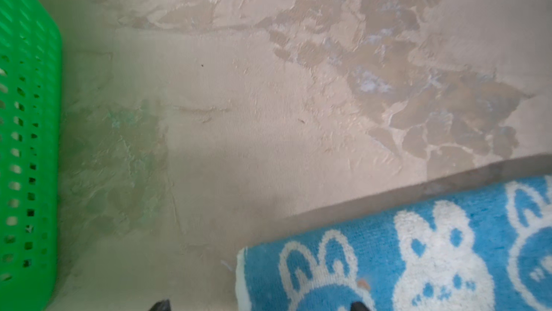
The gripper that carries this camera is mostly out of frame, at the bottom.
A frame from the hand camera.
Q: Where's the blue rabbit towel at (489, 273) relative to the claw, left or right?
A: right
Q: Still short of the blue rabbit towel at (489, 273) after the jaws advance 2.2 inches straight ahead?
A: no
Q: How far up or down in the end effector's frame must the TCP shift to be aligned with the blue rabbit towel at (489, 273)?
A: 1.0 inches down
